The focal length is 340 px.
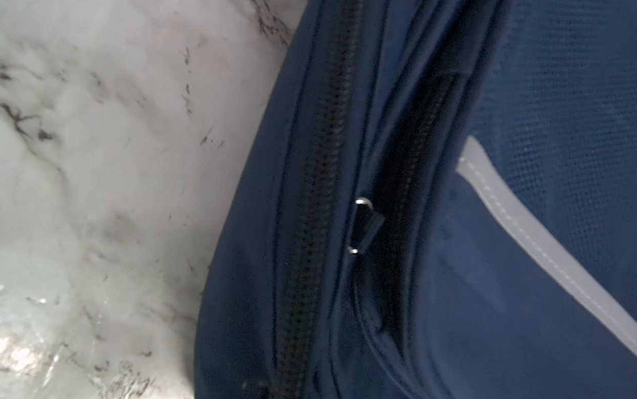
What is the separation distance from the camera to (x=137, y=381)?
107 mm

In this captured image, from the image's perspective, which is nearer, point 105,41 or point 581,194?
point 105,41

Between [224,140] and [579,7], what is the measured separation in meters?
0.125

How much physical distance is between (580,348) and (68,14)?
21.1 centimetres

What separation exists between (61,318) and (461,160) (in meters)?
0.130

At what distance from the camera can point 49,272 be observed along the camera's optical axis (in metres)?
0.092

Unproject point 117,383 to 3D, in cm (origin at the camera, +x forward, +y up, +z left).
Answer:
(10.4, -5.7, 6.6)

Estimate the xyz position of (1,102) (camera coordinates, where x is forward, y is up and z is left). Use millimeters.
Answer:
(84, 26, 89)

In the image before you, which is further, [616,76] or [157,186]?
[616,76]

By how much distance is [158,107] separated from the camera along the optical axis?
10.5cm

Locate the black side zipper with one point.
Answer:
(322,150)

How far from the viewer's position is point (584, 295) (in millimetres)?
148

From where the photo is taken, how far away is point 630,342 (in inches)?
6.63

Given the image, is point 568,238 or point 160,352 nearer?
point 160,352

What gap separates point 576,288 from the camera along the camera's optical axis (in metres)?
0.144

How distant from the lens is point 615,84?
146mm

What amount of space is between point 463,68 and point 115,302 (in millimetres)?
122

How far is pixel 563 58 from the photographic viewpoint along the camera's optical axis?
0.418ft
